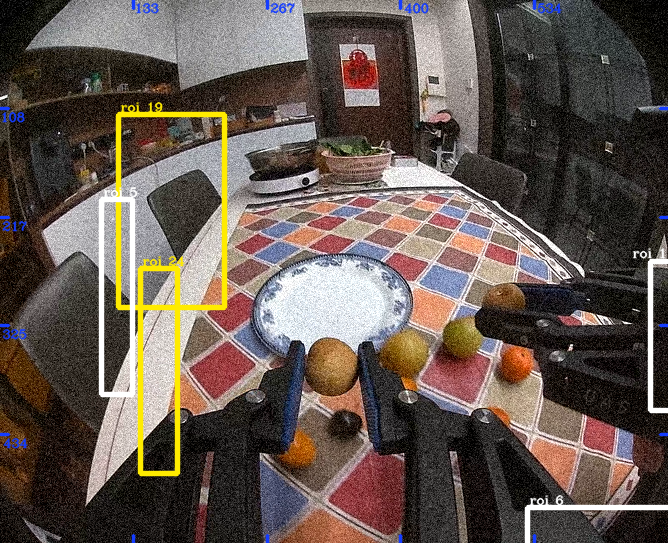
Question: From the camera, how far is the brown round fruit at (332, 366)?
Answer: 0.107 m

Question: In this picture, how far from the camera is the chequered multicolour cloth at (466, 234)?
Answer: 0.491 m

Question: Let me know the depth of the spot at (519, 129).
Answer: 1.195 m

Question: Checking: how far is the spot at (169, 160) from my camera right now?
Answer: 1.151 m

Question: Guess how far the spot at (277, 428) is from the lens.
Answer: 0.069 m

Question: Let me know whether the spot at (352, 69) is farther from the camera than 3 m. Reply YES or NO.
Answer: NO

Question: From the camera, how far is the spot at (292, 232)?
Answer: 0.560 m

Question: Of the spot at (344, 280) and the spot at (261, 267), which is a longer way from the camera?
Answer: the spot at (261, 267)

